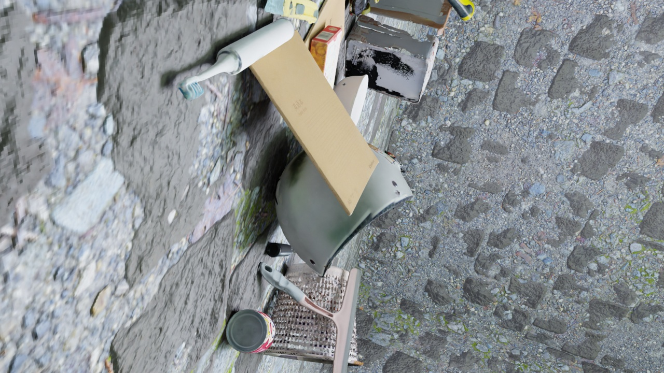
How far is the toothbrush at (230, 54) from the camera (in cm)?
46.2
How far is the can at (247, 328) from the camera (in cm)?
77.6
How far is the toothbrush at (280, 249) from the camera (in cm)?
93.1
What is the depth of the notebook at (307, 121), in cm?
58.4
